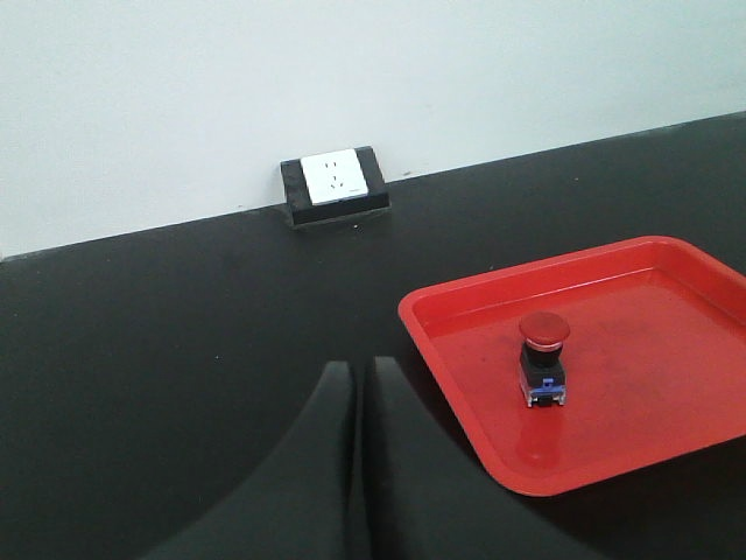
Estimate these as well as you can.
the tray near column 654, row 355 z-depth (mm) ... 522
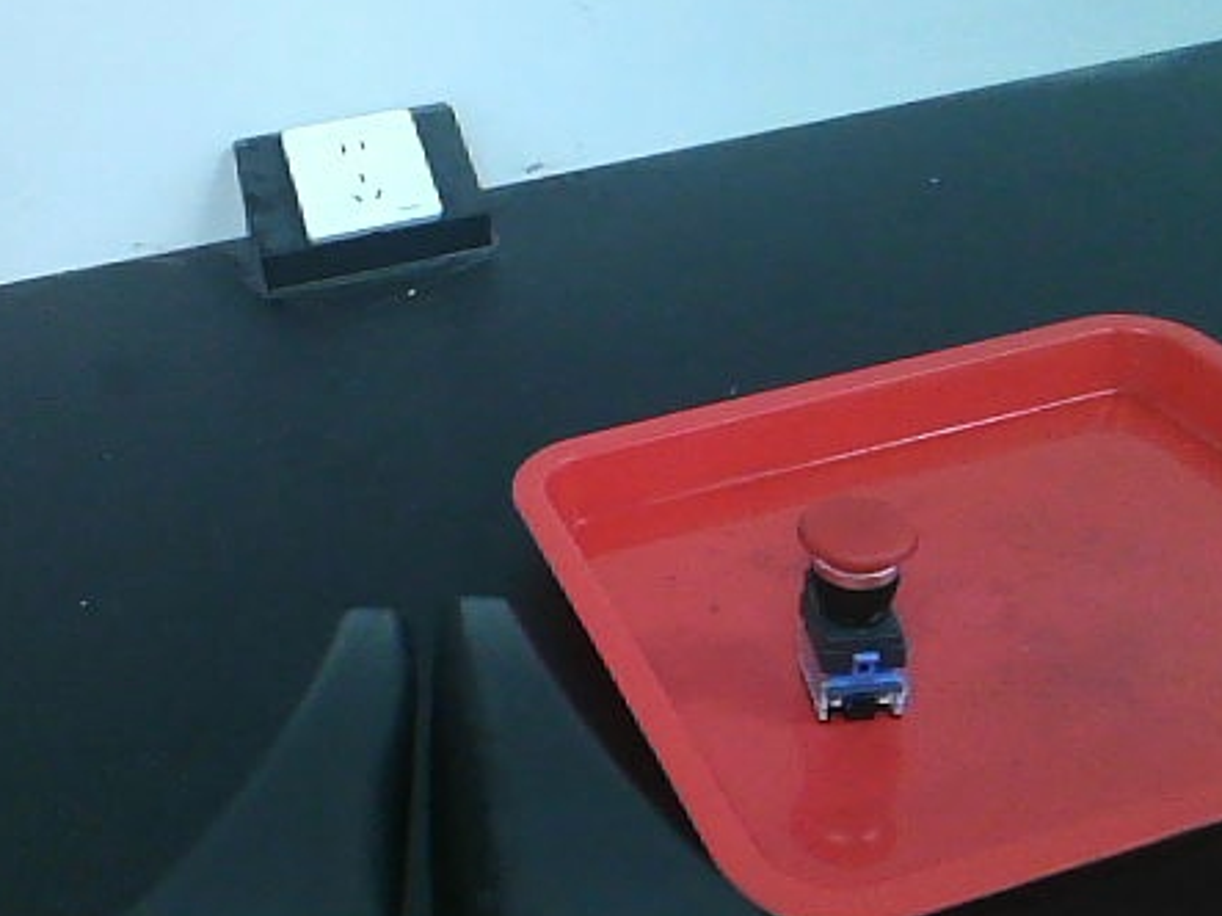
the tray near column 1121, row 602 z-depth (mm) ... 519
